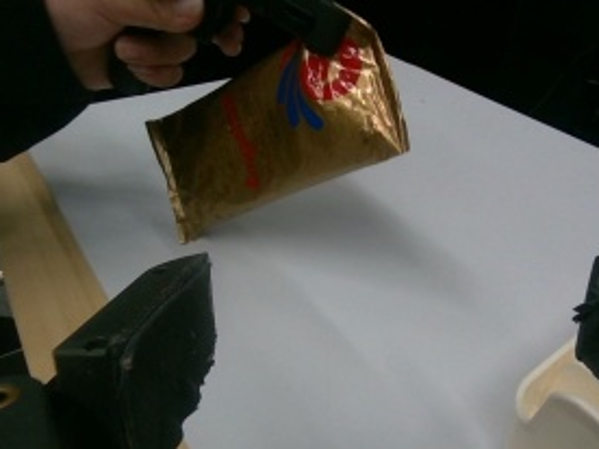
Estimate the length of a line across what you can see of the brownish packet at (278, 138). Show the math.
Real size ≈ 8.7 cm
Endpoints: (249, 68), (299, 188)
Size in pixels = √((299 − 249)² + (188 − 68)²) = 130 px
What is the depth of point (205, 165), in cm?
33.5
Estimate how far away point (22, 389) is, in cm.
6.0
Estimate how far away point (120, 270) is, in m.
0.327
